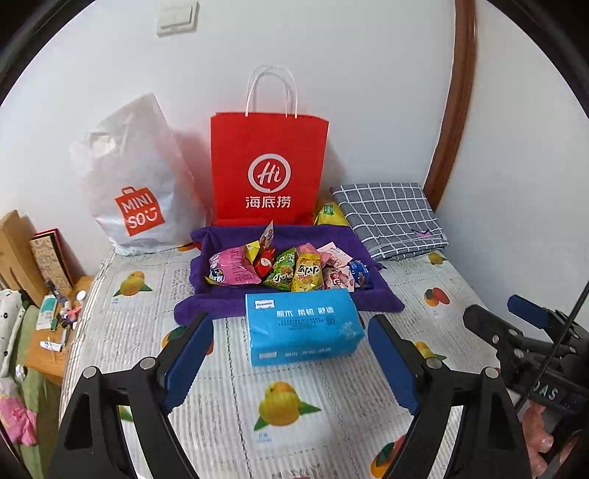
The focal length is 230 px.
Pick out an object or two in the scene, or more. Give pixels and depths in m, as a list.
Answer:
- fruit-printed bedcover [228, 402]: 0.236 m
- pink packet [230, 271]: 0.352 m
- blue plastic-wrapped tissue pack [304, 326]: 0.276 m
- rumpled purple towel [379, 300]: 0.370 m

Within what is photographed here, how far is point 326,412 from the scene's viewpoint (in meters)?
0.237

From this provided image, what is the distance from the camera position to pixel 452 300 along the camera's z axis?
16.13 inches

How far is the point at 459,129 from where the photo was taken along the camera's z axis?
486 mm

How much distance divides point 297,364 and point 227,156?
0.371 meters

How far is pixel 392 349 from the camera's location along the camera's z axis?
8.3 cm

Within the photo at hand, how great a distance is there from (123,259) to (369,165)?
2.221ft

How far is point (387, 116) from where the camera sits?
19.38 inches

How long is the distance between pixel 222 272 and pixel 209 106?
0.357 metres

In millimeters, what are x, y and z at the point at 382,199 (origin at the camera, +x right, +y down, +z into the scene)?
(259, -158, 583)

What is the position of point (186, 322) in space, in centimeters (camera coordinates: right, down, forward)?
(-15.8, 10.1, 31.0)

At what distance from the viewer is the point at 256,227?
484mm

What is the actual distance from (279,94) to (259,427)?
1.971 feet

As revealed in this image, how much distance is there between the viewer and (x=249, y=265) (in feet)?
1.232

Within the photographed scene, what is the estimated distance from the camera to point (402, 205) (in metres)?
0.597

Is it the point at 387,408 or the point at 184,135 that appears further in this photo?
the point at 184,135

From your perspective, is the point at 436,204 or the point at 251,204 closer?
the point at 251,204
